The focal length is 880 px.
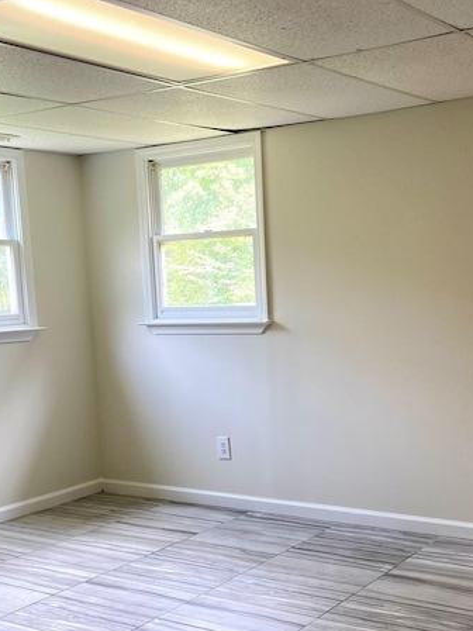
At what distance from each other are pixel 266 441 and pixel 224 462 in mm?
358

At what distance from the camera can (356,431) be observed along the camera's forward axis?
188 inches

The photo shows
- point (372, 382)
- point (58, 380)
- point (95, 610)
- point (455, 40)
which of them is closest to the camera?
point (455, 40)

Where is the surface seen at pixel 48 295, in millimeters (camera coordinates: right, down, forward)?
(-1175, -119, 5673)

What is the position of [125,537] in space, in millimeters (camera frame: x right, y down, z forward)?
(-618, 1242, 4893)

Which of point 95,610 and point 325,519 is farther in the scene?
point 325,519

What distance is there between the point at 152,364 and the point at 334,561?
1.95 meters

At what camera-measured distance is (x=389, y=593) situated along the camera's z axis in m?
3.77

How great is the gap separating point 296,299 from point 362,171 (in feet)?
2.63

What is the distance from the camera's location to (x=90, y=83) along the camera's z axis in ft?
12.0

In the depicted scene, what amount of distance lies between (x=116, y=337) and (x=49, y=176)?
108cm

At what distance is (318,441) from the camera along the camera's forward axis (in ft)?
16.2

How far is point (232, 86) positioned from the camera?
151 inches

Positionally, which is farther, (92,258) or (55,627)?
(92,258)

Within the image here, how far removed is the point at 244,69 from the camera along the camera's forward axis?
357 cm

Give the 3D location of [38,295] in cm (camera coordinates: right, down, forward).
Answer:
(-122, -12, 561)

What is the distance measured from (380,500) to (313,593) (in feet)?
3.39

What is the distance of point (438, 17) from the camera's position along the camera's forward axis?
287 centimetres

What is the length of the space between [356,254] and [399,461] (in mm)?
1135

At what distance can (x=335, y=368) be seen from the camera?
4.85 metres

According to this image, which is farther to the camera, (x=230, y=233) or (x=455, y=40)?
(x=230, y=233)

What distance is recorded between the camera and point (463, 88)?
13.3 feet

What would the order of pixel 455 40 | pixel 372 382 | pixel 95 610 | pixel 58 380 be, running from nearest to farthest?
pixel 455 40 < pixel 95 610 < pixel 372 382 < pixel 58 380
